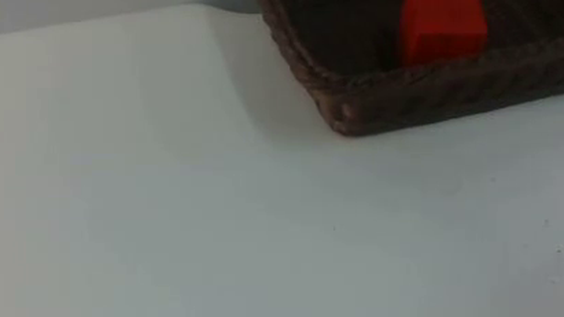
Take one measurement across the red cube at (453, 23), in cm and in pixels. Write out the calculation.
Actual size ≈ 5.8 cm
Opposite edges: (399, 26), (484, 22)
Apparent size = sqrt((484 - 399)^2 + (26 - 22)^2) = 85 px
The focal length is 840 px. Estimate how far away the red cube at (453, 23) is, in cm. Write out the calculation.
Depth = focal length * actual size / apparent size = 840 * 5.8 / 85 = 57.3 cm
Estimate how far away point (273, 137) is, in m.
0.610
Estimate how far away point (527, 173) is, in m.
0.589
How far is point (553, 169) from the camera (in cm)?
59.1
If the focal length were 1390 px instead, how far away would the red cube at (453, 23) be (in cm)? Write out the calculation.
Depth = focal length * actual size / apparent size = 1390 * 5.8 / 85 = 94.8 cm
